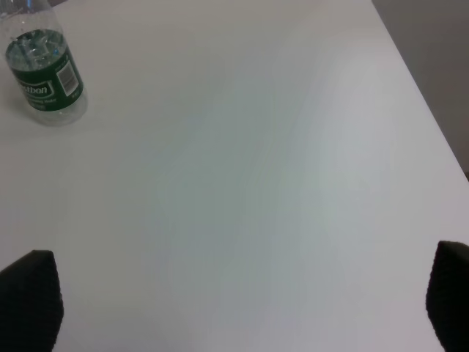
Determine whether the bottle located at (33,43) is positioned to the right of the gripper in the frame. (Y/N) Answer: N.
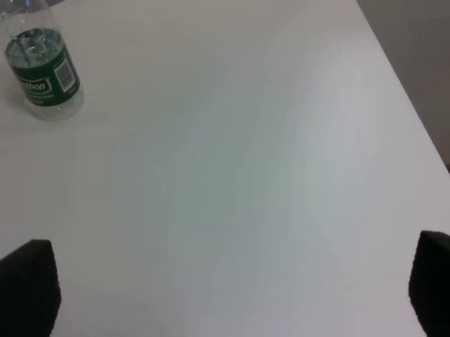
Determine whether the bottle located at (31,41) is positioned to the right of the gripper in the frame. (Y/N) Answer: N.
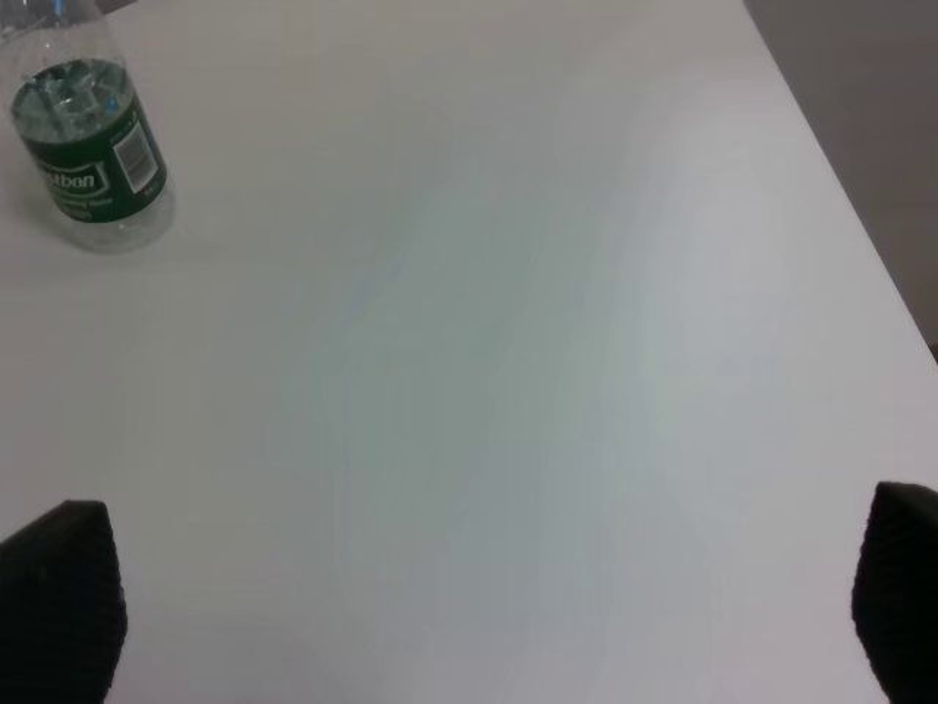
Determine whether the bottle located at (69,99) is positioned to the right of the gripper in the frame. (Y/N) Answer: N.
